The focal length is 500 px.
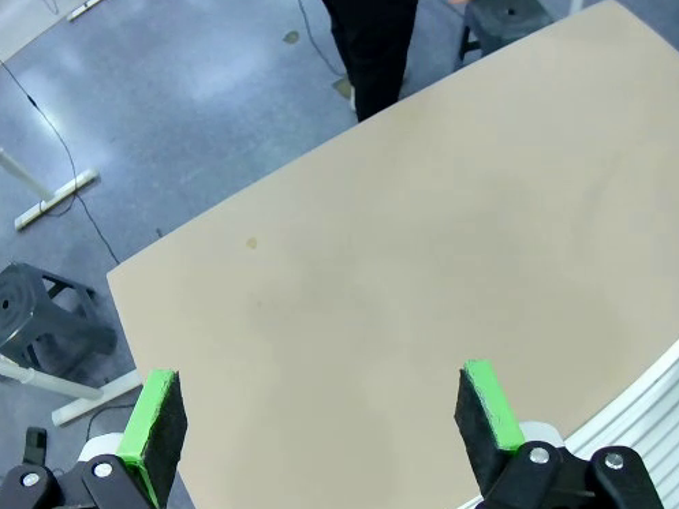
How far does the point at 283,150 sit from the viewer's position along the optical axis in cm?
195.1

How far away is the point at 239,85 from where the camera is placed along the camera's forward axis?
214.3cm

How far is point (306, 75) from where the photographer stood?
209.5 cm

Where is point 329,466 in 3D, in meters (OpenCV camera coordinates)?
(-0.011, 0.287, 0.632)

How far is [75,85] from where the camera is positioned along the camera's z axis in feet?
7.868

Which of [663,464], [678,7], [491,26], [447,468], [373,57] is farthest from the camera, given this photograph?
[678,7]

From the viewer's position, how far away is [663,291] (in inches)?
25.30

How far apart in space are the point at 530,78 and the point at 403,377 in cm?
58.2

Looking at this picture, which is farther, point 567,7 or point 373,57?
point 567,7

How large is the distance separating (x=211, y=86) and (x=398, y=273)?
70.69 inches

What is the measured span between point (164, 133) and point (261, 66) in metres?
0.544

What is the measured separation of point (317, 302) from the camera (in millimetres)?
730

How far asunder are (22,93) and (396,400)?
297.4 centimetres

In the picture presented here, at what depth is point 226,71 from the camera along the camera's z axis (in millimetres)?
2199

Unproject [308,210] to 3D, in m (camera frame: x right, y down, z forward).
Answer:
(-0.050, -0.070, 0.793)

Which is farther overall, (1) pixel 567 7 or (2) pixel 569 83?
(1) pixel 567 7

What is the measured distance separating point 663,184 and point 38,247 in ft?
7.578

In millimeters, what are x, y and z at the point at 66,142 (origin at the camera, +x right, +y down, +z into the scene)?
(-1388, -566, 2217)

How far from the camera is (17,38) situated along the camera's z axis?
2.757m

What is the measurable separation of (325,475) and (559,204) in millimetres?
532

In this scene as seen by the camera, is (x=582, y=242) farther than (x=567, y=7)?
No

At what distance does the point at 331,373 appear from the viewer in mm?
684

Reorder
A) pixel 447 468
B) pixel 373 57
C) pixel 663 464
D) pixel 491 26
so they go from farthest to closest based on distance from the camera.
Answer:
1. pixel 491 26
2. pixel 373 57
3. pixel 663 464
4. pixel 447 468
